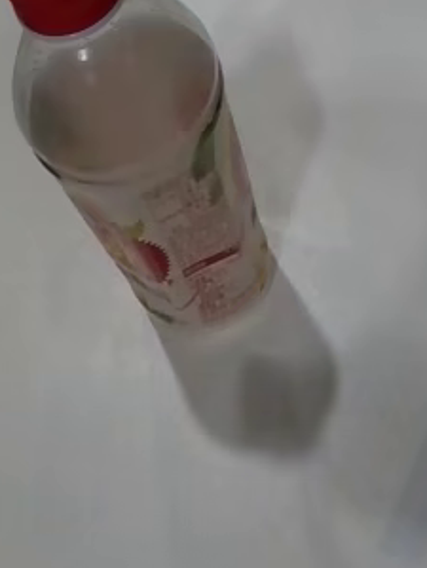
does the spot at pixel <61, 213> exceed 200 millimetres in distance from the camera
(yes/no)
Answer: yes
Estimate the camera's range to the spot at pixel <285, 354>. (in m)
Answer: about 0.355 metres
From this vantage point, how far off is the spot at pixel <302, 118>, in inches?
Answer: about 16.0 inches
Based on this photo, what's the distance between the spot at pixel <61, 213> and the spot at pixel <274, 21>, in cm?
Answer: about 16.0 centimetres
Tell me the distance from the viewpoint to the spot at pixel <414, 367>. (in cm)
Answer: about 34.1 centimetres
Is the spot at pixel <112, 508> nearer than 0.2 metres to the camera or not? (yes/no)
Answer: no
